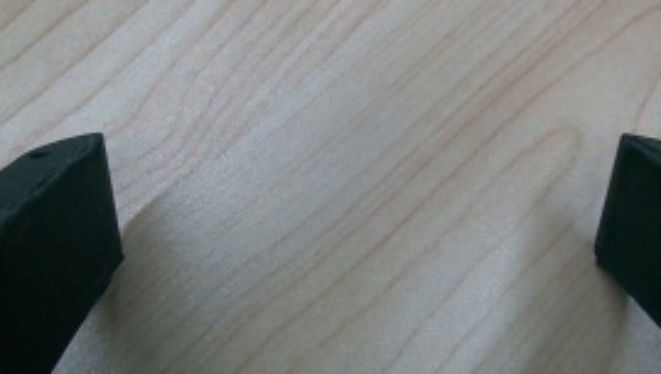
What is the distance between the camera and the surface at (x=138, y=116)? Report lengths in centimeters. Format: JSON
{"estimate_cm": 10.8}

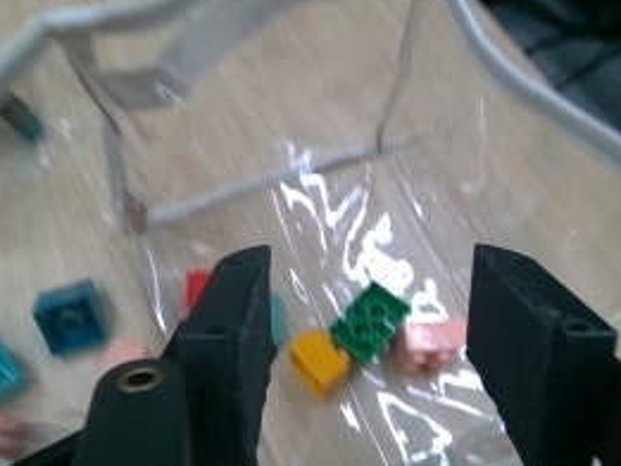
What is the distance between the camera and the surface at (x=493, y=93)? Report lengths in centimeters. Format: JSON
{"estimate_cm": 45.1}

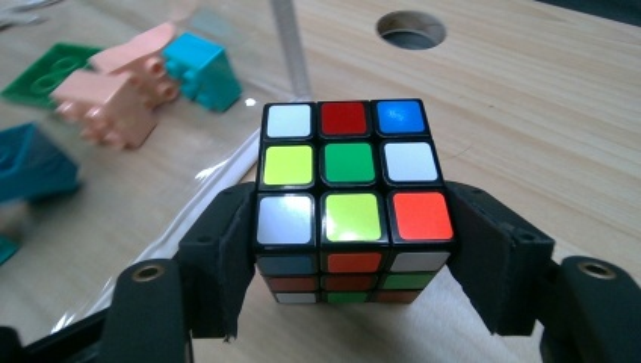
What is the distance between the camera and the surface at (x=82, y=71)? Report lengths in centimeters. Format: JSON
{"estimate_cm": 16.5}

